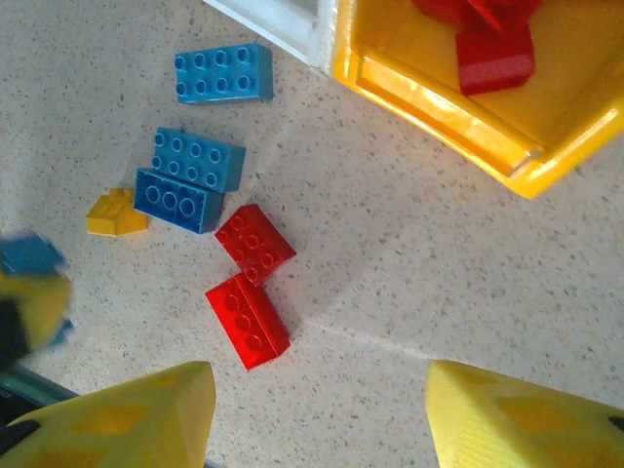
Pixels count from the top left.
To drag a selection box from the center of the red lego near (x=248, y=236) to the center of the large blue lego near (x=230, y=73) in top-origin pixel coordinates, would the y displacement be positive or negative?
Negative.
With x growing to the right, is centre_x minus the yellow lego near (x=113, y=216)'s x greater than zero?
Yes.
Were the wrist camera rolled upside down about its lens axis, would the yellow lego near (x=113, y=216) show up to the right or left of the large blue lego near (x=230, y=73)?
Right.
